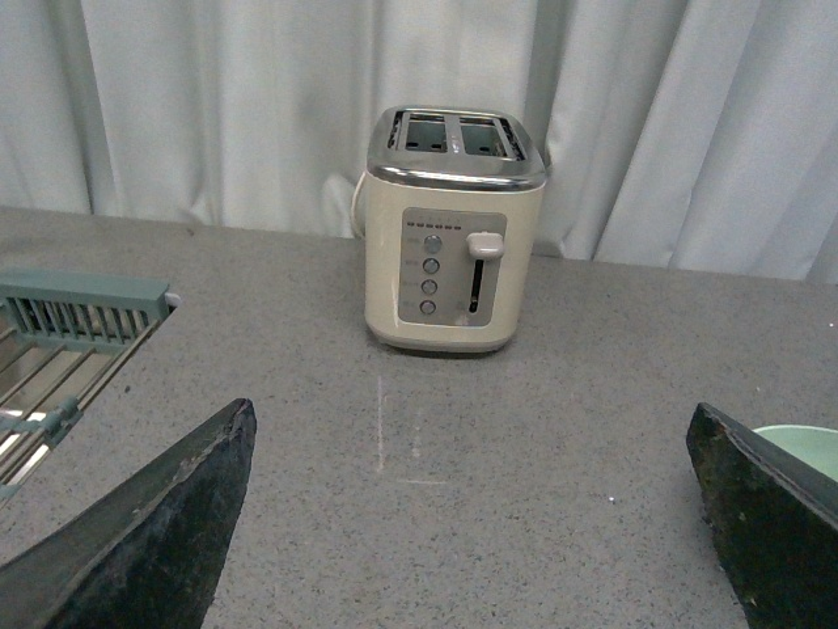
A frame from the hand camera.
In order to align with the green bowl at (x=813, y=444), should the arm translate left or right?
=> right
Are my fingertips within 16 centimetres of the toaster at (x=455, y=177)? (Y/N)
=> N
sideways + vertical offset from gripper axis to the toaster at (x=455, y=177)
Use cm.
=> 1.9 centimetres to the right; 3.9 centimetres down
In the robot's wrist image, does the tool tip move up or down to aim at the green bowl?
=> down
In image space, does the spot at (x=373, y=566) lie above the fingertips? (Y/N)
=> N
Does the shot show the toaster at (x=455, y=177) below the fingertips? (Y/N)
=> N
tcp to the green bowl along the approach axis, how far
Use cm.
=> roughly 19.6 centimetres
